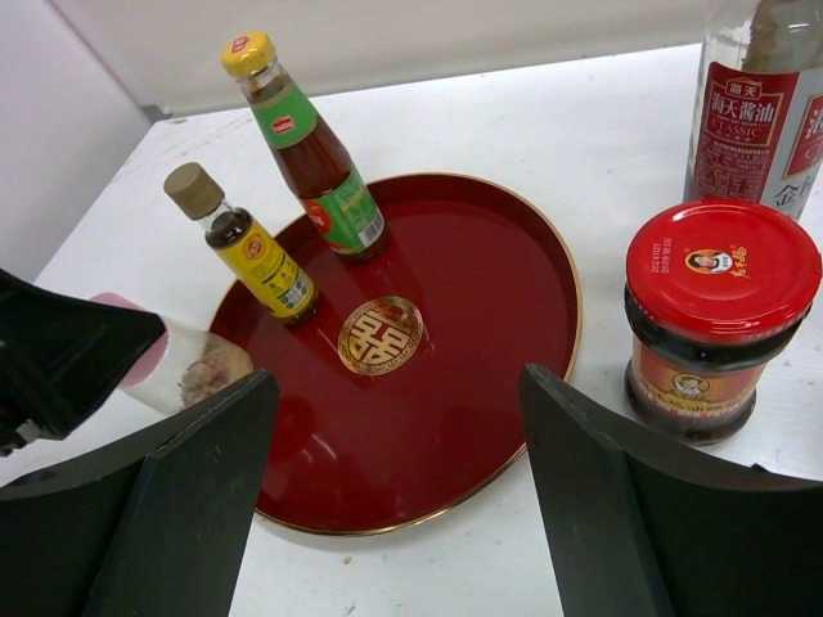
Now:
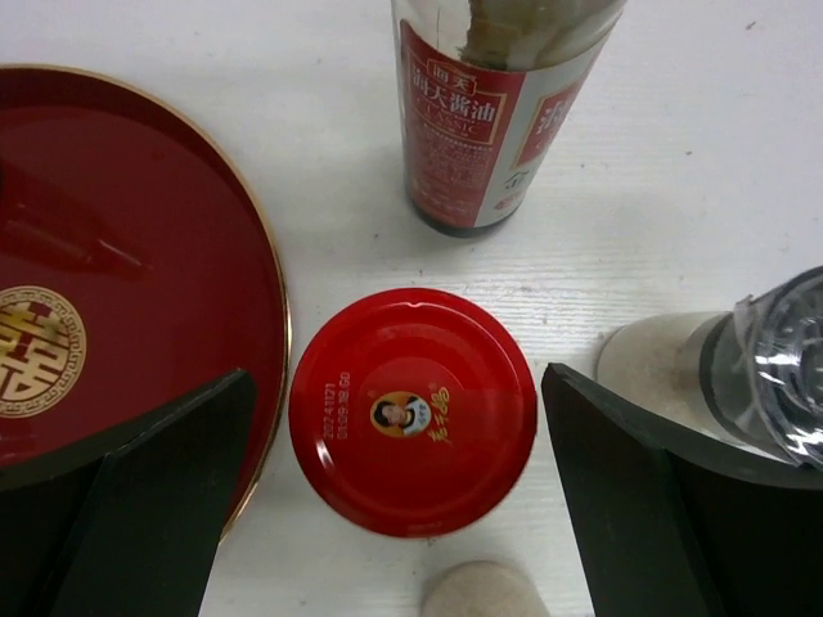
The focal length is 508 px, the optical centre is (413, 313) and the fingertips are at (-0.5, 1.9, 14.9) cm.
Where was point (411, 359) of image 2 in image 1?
[716, 232]
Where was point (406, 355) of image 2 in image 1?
[712, 230]
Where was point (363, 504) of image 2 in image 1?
[679, 309]
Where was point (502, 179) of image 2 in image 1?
[774, 190]
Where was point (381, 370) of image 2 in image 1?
[693, 238]
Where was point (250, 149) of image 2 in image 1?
[559, 222]
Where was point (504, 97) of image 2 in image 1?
[782, 96]
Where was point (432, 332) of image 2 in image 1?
[731, 219]
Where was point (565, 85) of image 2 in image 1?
out of view
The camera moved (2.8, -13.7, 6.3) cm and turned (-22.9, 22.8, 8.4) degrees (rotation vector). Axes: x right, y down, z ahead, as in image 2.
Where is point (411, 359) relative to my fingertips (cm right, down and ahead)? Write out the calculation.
In image 1: (716, 232)
Lens distortion: small
Corrected for the turn = (716, 232) rotated by (22.9, -22.8, -8.4) degrees = (480, -7)
Disparity in y = -7 - 359 = -366 px
Pixels from centre = -7 - 313 = -320 px
Depth = (focal length * move down - pixels from centre * move ahead) / disparity = (508 * (-13.7) - (-320) * 6.3) / (-366) = (-6959.6 - (-2016)) / (-366) = -4943.6 / (-366) = 13.5 cm
Right of the camera = (x - centre x) * depth / focal length = (411 - 413) * 13.5 / 508 = -0.1 cm
Down from the camera = (y - centre y) * depth / focal length = (359 - 313) * 13.5 / 508 = 1.2 cm
Offset = (right, down, depth) - fingertips = (-0.1, 1.2, 13.5) - (-0.5, 1.9, 14.9) = (0.4, -0.7, -1.4) cm
Between the fingers? maybe
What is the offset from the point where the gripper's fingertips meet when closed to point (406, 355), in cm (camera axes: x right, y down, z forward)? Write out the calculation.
In image 1: (712, 230)
Lens distortion: small
Corrected for the turn = (712, 230) rotated by (22.9, -22.8, -8.4) degrees = (476, -10)
Disparity in y = -10 - 355 = -365 px
Pixels from centre = -10 - 313 = -323 px
Depth = (focal length * move down - pixels from centre * move ahead) / disparity = (508 * (-13.7) - (-323) * 6.3) / (-365) = (-6959.6 - (-2034.9)) / (-365) = -4924.7 / (-365) = 13.5 cm
Right of the camera = (x - centre x) * depth / focal length = (406 - 413) * 13.5 / 508 = -0.2 cm
Down from the camera = (y - centre y) * depth / focal length = (355 - 313) * 13.5 / 508 = 1.1 cm
Offset = (right, down, depth) - fingertips = (-0.2, 1.1, 13.5) - (-0.5, 1.9, 14.9) = (0.3, -0.8, -1.4) cm
Between the fingers? maybe
